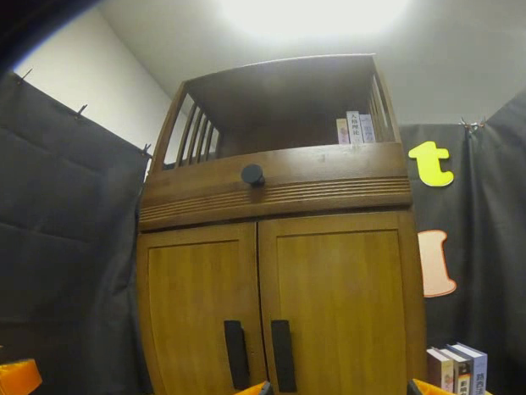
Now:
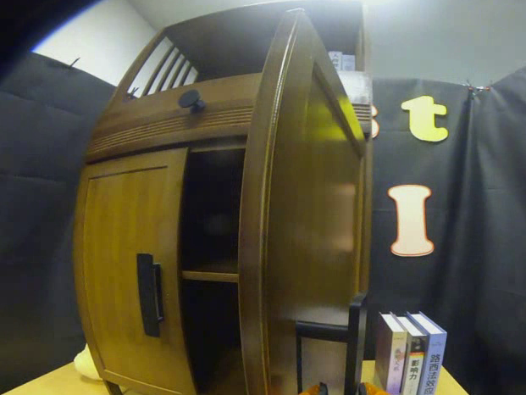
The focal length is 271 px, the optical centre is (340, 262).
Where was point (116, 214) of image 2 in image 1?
[183, 276]
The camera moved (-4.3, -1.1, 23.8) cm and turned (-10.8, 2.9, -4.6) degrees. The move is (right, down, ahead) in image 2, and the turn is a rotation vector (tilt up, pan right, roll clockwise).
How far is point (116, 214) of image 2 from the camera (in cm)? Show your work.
In image 1: (183, 276)
Lens distortion: too large to triangulate
Depth ≈ 33.7 cm
